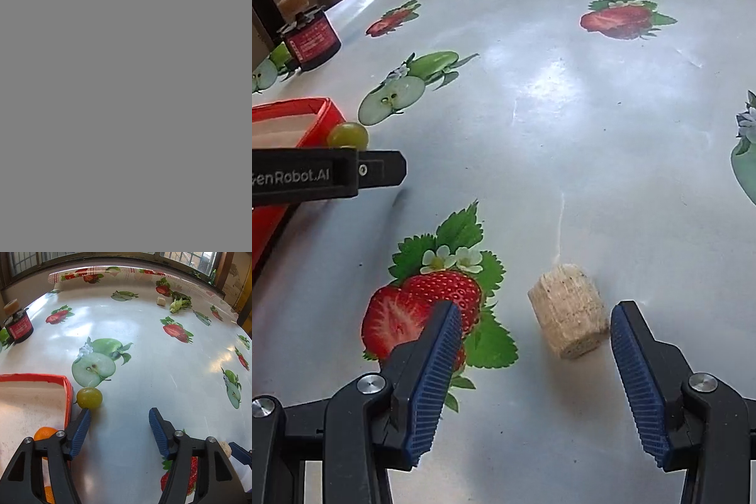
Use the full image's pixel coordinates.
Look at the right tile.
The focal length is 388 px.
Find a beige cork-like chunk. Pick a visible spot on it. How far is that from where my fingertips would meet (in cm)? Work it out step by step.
Where the fingertips would meet: pixel (536, 316), depth ≈ 12.9 cm
Beige cork-like chunk: pixel (569, 310), depth ≈ 12.2 cm
Ahead = object depth - fingertip depth = 12.2 - 12.9 = -0.7 cm
Right of the fingertips ≈ 1.1 cm
Down from the fingertips ≈ -0.4 cm
Straight-line distance = sqrt(ahead^2 + right^2 + down^2) = sqrt((-0.7)^2 + 1.1^2 + (-0.4)^2) = 1.4 cm
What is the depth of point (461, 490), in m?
0.110
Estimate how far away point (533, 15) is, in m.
0.304
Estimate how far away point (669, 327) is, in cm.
13.3
